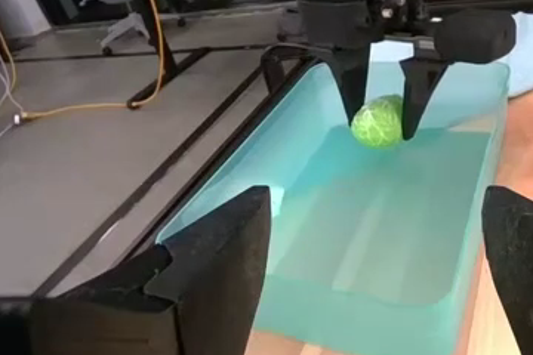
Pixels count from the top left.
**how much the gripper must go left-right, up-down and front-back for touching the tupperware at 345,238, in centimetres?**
left 0.4 cm, down 14.8 cm and forward 21.2 cm

